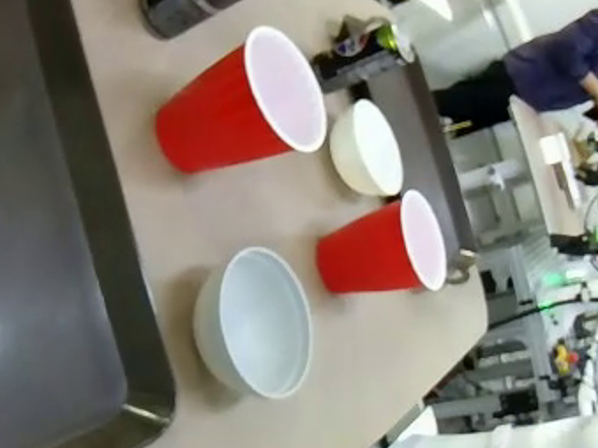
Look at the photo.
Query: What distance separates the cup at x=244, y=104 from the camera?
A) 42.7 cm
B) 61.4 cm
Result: A)
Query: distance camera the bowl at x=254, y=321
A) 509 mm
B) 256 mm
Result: A)
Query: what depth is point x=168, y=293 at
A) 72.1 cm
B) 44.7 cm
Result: B)
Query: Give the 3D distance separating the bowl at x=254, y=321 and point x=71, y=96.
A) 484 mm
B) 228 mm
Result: B)
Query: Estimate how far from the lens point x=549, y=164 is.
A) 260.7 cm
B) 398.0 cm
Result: A)
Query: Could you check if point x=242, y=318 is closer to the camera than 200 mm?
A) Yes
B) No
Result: B)
